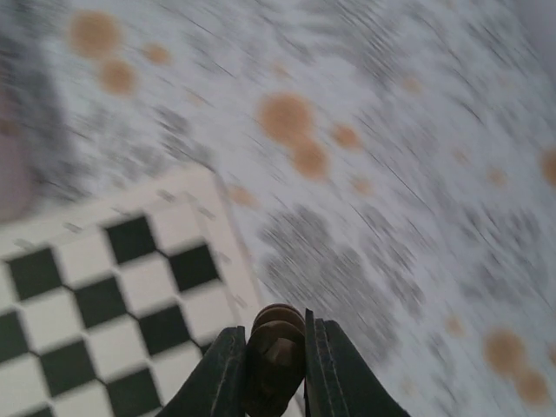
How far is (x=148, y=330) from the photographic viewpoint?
28.4 centimetres

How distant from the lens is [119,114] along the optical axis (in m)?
0.30

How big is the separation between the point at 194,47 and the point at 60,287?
221mm

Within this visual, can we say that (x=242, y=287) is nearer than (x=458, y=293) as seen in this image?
Yes

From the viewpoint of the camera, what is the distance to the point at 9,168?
0.899 feet

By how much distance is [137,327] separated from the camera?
11.13 inches

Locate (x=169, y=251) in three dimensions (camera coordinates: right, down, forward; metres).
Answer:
(-0.086, 0.034, 0.293)

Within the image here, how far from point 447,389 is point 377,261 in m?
0.12

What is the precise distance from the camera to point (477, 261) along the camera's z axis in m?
0.33

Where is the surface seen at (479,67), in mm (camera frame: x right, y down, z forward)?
(191, -134, 355)

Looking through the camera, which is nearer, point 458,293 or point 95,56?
point 95,56

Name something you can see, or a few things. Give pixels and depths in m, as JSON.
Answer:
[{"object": "board", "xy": [67, 300], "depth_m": 0.277}]

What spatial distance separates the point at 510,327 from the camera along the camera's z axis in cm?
33.1

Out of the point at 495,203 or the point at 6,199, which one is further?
the point at 495,203

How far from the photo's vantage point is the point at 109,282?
0.930 feet

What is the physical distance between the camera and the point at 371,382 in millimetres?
61

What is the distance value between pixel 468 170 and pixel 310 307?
0.626 feet

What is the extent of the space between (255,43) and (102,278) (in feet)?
0.76
